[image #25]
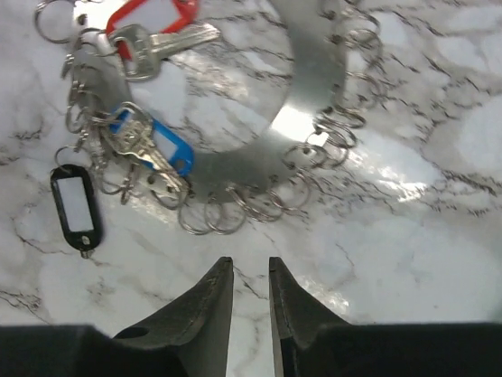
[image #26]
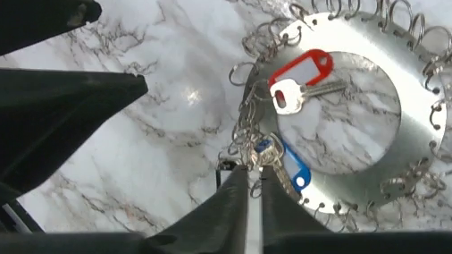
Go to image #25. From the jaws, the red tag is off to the left as seen in the photo.
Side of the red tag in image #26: right.
